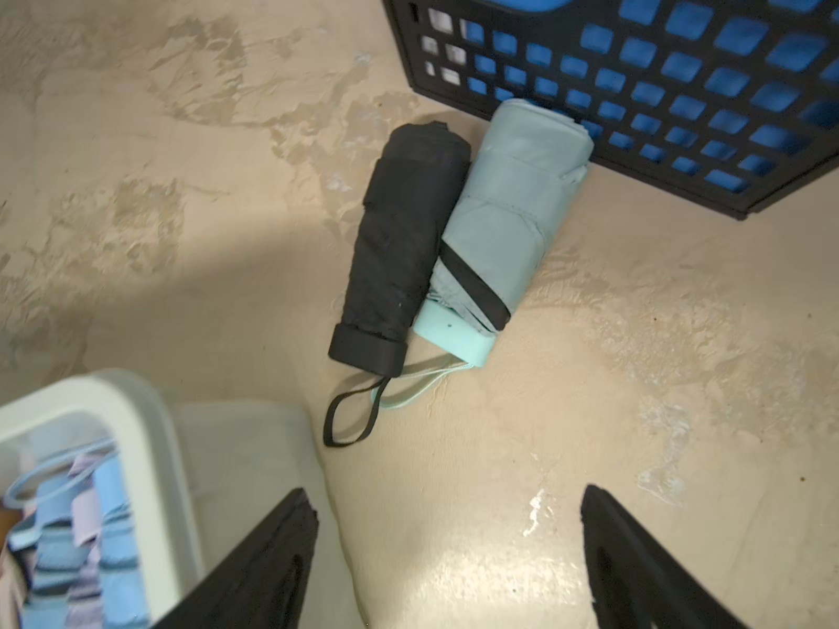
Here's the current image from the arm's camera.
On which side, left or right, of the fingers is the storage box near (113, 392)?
left

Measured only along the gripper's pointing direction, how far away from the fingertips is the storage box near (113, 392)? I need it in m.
around 0.038 m

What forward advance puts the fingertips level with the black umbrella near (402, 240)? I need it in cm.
around 16.3 cm

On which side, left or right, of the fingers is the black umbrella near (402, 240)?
left

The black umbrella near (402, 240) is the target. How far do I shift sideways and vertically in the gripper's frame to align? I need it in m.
left 0.031 m, up 0.024 m

